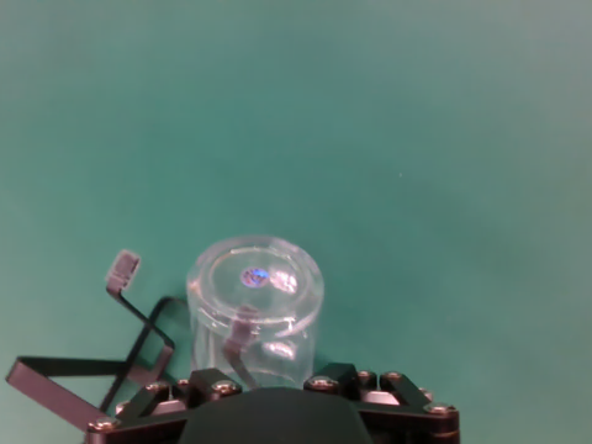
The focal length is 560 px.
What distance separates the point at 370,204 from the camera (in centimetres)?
43.6

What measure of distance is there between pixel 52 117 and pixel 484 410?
42.1cm

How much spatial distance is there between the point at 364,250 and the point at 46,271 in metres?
0.260

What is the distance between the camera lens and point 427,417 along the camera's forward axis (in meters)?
0.134

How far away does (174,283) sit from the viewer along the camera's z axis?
439 millimetres

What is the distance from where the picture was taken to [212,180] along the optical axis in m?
0.456

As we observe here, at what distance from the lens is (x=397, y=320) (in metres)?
0.413

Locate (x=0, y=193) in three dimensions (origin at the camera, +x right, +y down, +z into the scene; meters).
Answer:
(-0.255, -0.025, 0.475)

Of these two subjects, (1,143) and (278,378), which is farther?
(1,143)

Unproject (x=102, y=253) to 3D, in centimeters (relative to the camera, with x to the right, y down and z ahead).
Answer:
(-15.8, 2.6, 45.2)

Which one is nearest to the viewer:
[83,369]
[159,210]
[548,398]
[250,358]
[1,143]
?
[250,358]

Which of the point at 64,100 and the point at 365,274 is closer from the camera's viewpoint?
the point at 365,274

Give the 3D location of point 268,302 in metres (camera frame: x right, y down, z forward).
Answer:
(-0.014, 0.042, 0.286)

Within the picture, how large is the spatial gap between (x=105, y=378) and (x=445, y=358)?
10.11 inches

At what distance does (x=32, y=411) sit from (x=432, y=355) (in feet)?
1.011

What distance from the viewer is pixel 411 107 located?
1.478ft

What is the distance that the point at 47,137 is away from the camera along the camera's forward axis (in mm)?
483

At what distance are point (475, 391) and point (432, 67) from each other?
9.92 inches

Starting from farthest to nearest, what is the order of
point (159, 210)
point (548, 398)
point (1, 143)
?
point (1, 143)
point (159, 210)
point (548, 398)

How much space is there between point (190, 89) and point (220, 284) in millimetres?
244

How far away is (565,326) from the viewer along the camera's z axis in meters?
0.399

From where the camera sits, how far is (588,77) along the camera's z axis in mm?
439

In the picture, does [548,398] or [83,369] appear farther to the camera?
[548,398]
